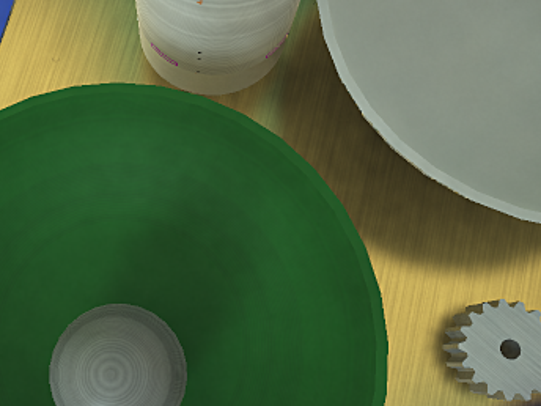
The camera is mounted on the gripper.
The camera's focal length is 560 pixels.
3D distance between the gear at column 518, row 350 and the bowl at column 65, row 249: 0.146 meters
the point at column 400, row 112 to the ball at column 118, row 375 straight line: 0.129 meters
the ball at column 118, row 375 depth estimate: 0.136 meters
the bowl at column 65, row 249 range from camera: 0.181 meters
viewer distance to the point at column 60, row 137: 0.170 meters
